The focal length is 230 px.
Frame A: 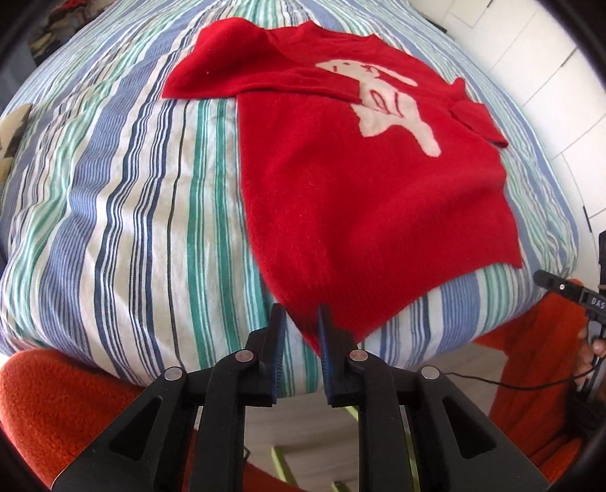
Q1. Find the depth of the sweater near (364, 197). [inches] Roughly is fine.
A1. About 7 inches

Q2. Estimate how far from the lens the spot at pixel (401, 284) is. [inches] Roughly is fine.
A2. About 6 inches

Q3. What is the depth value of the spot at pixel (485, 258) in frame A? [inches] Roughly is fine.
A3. About 7 inches

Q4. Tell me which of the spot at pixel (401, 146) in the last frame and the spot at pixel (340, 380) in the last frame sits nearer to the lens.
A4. The spot at pixel (340, 380) in the last frame

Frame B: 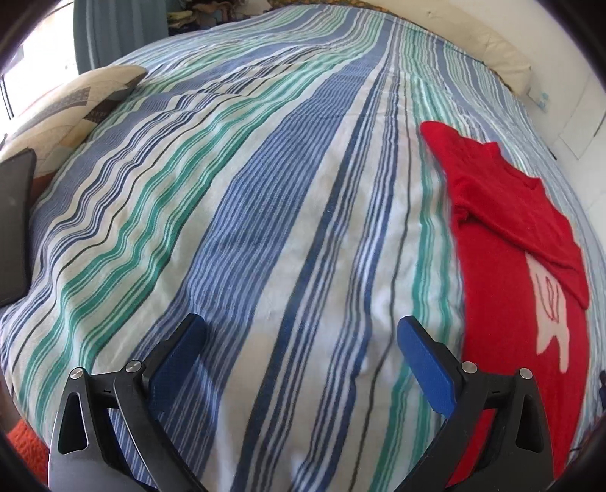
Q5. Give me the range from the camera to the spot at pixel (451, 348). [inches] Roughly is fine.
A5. About 4 inches

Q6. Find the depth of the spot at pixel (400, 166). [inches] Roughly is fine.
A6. About 7 inches

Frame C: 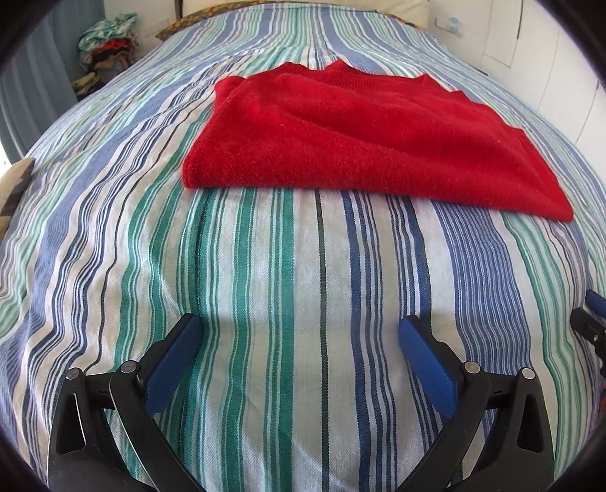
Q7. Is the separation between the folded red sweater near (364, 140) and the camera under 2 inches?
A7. No

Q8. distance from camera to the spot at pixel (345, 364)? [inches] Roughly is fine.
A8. About 3 inches

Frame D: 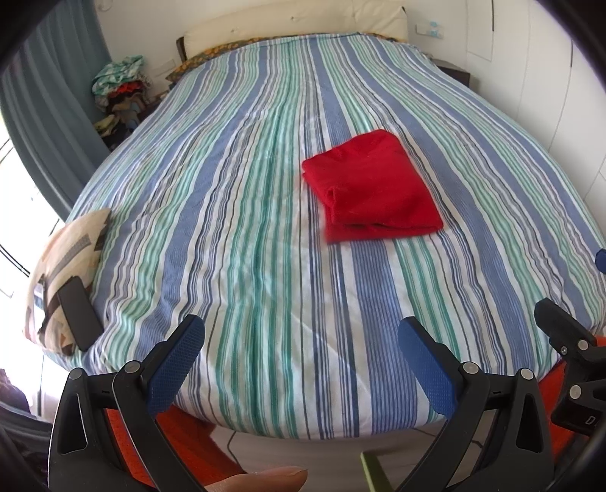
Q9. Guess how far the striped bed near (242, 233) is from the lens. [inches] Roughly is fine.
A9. About 14 inches

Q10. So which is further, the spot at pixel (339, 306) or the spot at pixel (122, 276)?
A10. The spot at pixel (122, 276)

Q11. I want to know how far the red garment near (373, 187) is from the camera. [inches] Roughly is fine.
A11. About 14 inches

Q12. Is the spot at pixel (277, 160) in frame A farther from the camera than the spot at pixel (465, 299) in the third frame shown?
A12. Yes

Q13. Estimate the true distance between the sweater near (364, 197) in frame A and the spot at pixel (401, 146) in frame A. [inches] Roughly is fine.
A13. About 3 inches

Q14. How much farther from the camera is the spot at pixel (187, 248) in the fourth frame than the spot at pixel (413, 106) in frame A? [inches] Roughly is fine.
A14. 5 inches

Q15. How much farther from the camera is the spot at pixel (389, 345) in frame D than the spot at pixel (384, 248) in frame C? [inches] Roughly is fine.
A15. 5 inches

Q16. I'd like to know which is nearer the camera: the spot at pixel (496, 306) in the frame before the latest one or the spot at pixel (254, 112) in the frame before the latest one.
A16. The spot at pixel (496, 306) in the frame before the latest one

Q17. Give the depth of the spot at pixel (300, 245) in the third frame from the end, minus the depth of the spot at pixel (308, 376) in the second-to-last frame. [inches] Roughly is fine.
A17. 2 inches

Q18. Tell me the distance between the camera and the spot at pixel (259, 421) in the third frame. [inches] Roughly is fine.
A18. About 3 inches

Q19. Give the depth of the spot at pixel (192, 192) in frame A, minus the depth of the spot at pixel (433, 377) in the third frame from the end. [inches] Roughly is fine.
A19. 4 inches

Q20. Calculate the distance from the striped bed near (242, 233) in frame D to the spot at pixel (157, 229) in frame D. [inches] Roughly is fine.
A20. About 8 inches

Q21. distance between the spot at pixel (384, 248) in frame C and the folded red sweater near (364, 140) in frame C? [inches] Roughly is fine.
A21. About 3 inches

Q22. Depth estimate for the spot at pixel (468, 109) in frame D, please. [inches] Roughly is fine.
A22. About 21 inches

